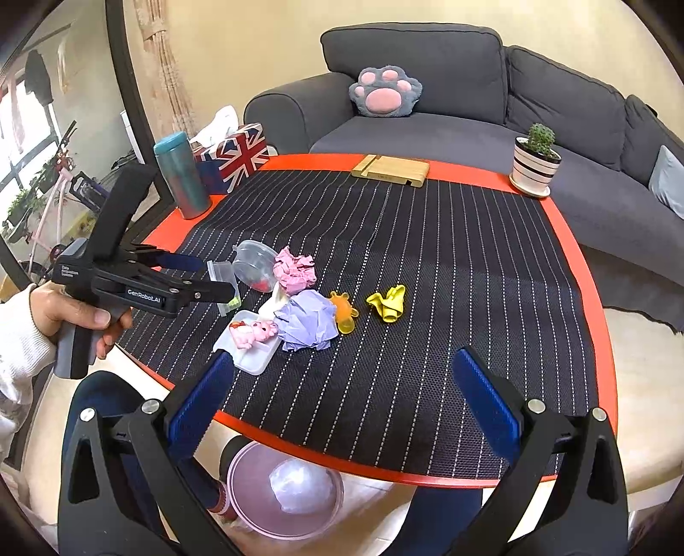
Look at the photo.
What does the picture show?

A living room table with a dark striped covering holds crumpled paper and small items, while a hand holds a second gripper at the left and a grey sofa stands behind.

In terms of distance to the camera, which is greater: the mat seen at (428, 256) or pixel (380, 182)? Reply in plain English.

Pixel (380, 182) is the farther one.

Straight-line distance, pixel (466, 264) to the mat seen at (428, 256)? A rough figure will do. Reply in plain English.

~5 cm

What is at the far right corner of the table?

It is a small cactus-like plant in a striped pot.

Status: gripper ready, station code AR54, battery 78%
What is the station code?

AR54

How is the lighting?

Bright and fairly even

